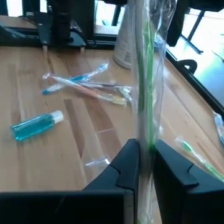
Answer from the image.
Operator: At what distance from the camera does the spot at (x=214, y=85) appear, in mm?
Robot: 2489 mm
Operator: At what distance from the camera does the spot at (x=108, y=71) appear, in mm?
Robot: 583 mm
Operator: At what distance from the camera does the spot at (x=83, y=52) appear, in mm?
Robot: 622 mm
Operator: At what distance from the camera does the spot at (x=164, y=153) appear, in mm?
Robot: 83 mm
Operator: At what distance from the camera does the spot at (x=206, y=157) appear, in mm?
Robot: 429 mm
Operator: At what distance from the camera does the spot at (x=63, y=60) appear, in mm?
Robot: 571 mm
